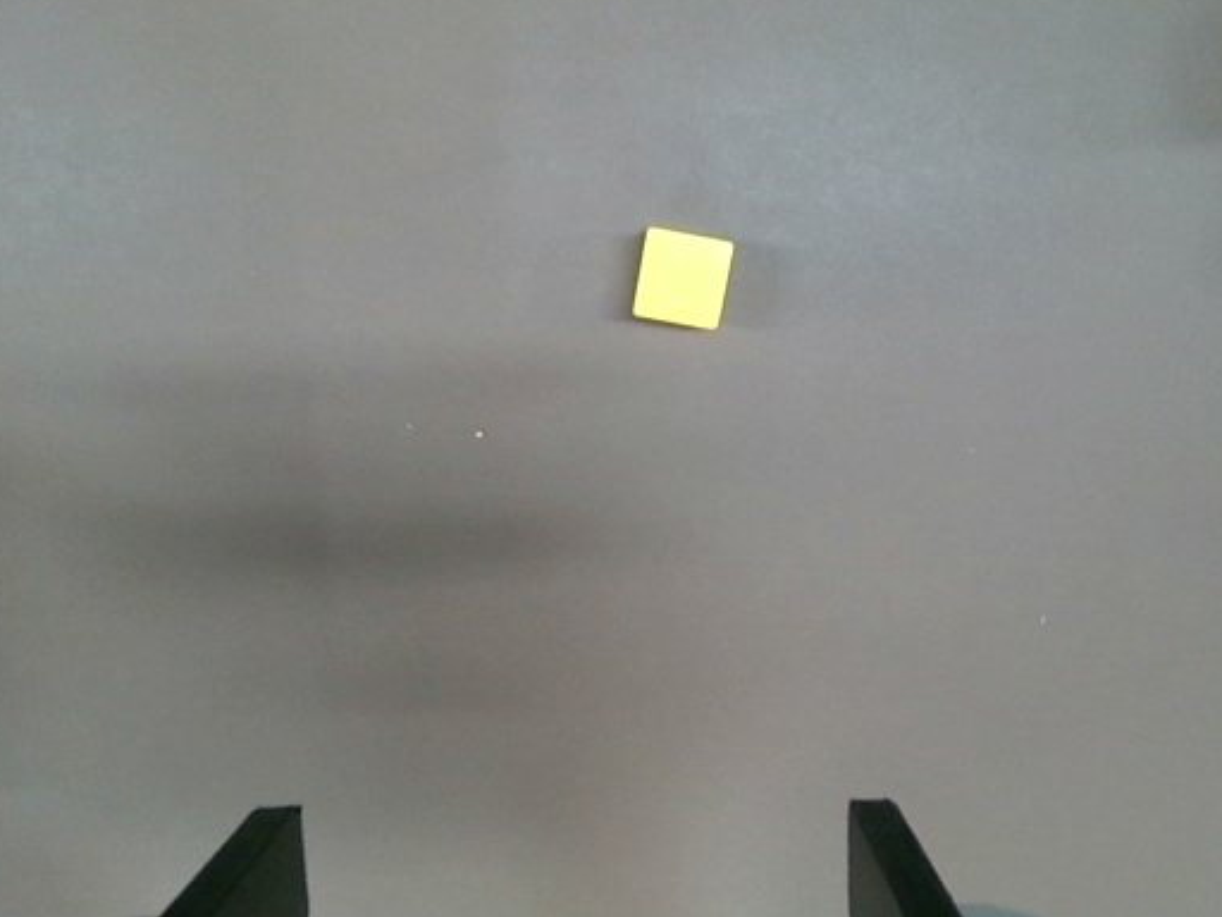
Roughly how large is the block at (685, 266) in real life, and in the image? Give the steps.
Actual size ≈ 5.1 cm
Edge pixels: (675, 324), (691, 235)
Apparent size = √((691 − 675)² + (324 − 235)²) = 90 px
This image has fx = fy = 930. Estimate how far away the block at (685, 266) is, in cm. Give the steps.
Distance from the camera = focal length × actual size ÷ apparent size = 930 × 5.1 ÷ 90 = 52.7 cm
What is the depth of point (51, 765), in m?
0.656
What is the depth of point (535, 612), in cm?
61.8
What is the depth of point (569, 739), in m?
0.642
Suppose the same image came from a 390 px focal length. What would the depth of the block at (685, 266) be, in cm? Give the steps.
Distance from the camera = focal length × actual size ÷ apparent size = 390 × 5.1 ÷ 90 = 22.1 cm
